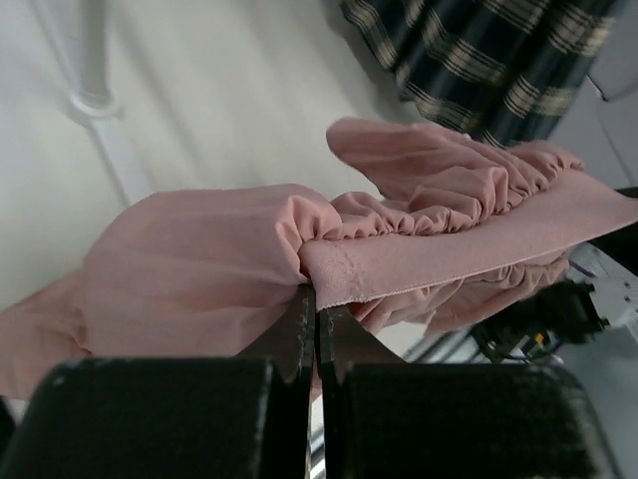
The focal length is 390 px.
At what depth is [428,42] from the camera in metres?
0.547

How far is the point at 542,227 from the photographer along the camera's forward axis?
175mm

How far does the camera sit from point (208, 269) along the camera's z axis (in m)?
0.151

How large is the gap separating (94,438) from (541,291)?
0.642m

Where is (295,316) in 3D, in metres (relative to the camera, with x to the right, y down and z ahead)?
(-0.007, 0.021, 0.104)

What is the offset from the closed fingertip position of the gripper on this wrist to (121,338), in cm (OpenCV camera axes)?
(-8.4, 2.5, 1.5)

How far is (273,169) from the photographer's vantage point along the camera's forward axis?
54.8 centimetres

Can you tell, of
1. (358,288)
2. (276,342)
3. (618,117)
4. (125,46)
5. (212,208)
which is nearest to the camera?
(276,342)

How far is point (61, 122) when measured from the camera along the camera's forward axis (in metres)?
0.450

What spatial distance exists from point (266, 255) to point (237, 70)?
1.700ft

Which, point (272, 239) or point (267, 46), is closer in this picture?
point (272, 239)

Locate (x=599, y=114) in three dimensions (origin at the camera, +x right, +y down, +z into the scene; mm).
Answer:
(509, -228, 704)

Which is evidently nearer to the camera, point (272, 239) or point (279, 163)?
point (272, 239)

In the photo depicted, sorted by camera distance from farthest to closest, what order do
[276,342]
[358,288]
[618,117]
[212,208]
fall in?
[618,117] → [212,208] → [358,288] → [276,342]

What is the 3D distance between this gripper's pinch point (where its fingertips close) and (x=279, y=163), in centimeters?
43.0

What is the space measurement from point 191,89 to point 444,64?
13.90 inches

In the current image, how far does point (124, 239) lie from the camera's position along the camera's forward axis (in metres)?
0.169

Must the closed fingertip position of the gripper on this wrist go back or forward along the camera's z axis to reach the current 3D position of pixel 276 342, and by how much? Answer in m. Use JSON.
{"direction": "back", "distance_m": 0.064}

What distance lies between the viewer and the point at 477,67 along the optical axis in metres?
0.518

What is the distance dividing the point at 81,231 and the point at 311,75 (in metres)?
0.417

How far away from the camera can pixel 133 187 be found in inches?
17.62

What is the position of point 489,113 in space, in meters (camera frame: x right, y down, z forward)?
(0.240, -0.180, 0.551)

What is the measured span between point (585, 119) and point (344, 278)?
2.640ft

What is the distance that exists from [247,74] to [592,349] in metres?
0.775

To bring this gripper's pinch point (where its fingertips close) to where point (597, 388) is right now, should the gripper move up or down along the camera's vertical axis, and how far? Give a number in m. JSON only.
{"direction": "down", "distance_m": 0.249}

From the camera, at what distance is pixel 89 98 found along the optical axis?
444mm

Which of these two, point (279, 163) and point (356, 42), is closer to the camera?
point (279, 163)
